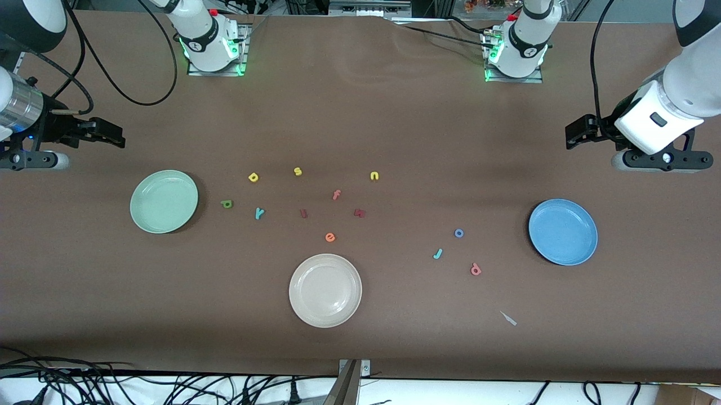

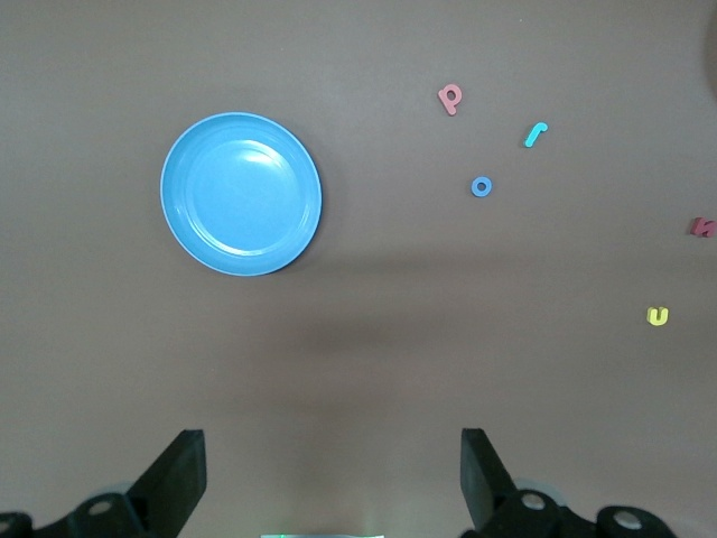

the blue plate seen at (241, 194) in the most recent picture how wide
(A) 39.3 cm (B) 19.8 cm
(B) 19.8 cm
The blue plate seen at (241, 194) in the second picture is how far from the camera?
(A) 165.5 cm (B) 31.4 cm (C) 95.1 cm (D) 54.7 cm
(D) 54.7 cm
